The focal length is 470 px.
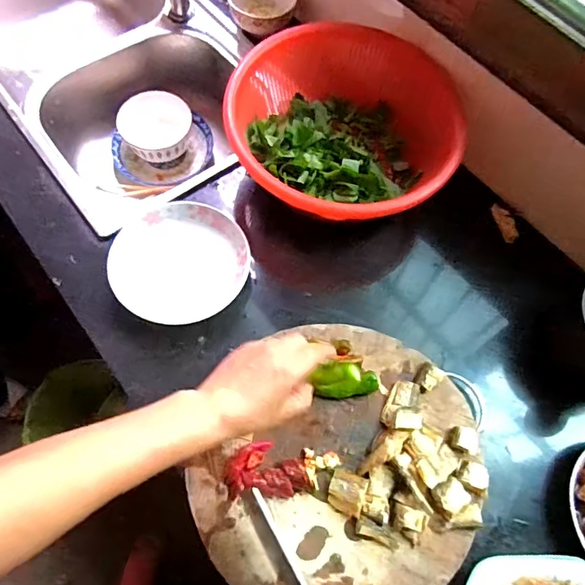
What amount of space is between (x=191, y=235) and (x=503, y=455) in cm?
47.7

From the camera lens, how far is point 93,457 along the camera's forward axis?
0.321 meters

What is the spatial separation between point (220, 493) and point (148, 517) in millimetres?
808

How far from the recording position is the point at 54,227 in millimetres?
631

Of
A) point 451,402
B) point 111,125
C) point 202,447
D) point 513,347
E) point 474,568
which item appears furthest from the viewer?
point 111,125

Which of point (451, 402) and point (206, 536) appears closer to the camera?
point (206, 536)

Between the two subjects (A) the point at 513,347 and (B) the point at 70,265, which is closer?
(B) the point at 70,265

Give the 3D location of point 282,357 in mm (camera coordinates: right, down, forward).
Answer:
(-9, 56, 403)

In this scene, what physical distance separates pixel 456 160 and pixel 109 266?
45.4cm

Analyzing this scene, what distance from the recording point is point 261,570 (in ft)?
1.498

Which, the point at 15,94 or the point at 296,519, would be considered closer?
the point at 296,519

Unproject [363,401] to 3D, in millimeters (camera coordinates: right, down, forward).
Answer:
(81, 125, 536)

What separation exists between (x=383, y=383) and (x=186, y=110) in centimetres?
60.6

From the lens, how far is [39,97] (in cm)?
75.1

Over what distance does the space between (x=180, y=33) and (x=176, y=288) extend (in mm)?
504

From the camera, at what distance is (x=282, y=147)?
25.24 inches

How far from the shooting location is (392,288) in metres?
0.813

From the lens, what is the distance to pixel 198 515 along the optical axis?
0.477m

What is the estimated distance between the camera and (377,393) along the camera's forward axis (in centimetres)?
53.9

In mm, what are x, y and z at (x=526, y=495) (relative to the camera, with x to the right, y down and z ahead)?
(268, 232, 532)

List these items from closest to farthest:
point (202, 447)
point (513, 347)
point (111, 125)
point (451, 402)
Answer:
point (202, 447) < point (451, 402) < point (513, 347) < point (111, 125)

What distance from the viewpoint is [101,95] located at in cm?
81.4

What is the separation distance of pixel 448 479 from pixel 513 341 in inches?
11.95
